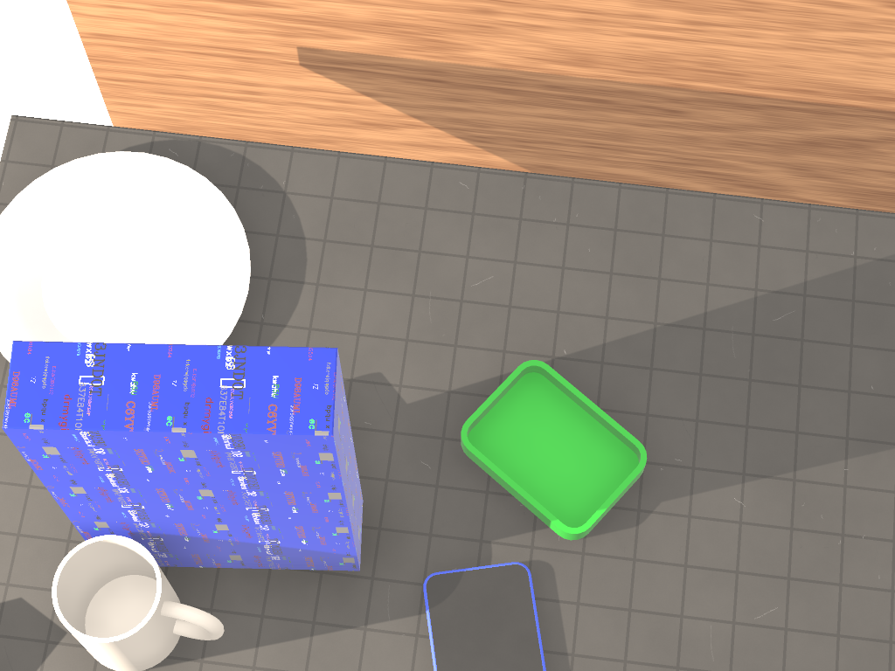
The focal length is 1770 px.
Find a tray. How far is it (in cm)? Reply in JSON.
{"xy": [553, 449], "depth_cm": 125.5}
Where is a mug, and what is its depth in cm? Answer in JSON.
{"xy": [119, 600], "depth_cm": 121.4}
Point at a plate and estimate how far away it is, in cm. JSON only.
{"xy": [121, 255], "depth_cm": 131.0}
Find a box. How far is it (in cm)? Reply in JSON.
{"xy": [194, 449], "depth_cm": 97.7}
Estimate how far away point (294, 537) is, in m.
1.147
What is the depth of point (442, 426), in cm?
126.4
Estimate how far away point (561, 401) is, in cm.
126.8
